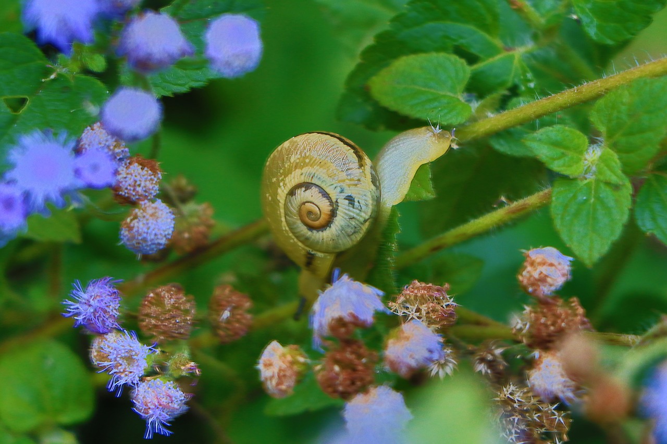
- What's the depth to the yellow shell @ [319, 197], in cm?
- 9.9 centimetres
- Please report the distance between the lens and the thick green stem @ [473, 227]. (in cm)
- 9.7 centimetres
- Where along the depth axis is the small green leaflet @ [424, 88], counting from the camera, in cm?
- 10.1 centimetres
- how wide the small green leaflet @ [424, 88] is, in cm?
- 0.7 centimetres
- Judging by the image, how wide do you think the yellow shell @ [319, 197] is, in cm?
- 1.3 centimetres
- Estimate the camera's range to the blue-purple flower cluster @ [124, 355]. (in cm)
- 8.9 centimetres
